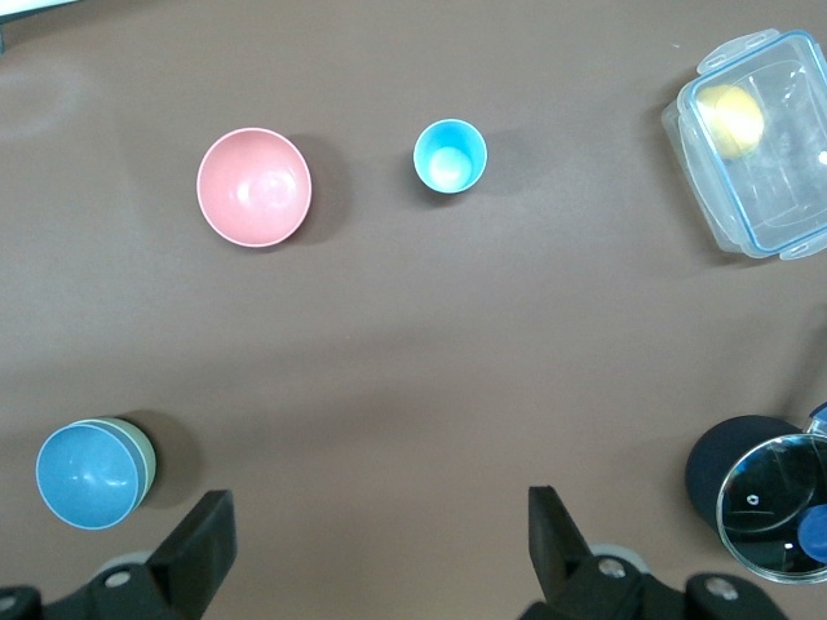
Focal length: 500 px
[request] Would you mind estimating how wide the blue bowl is? [inches] Return JSON.
[reply] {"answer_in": 5.4}
[request] Find the depth of the blue bowl. [inches] Return JSON.
[reply] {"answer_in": 25.3}
